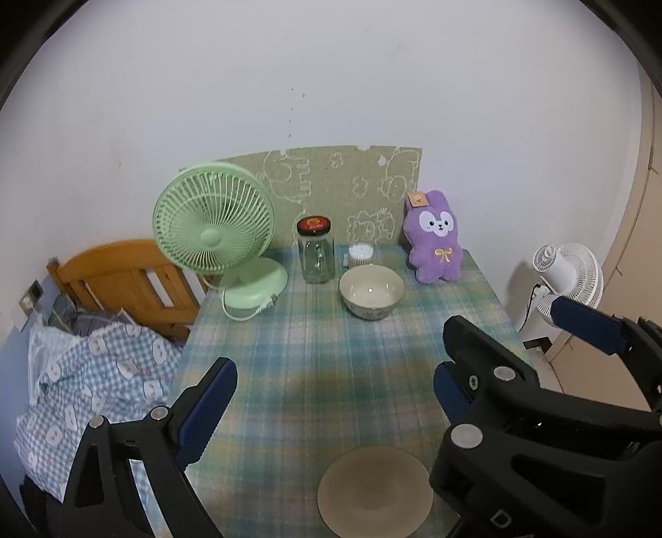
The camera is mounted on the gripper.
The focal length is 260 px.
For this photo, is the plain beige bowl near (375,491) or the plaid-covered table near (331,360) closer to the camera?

The plain beige bowl

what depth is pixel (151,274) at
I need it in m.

0.69 m

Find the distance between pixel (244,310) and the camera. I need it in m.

0.53 m

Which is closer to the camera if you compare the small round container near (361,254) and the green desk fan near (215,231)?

The green desk fan

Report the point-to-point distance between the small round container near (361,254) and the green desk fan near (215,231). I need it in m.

0.30 m

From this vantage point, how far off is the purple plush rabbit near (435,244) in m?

0.53 m

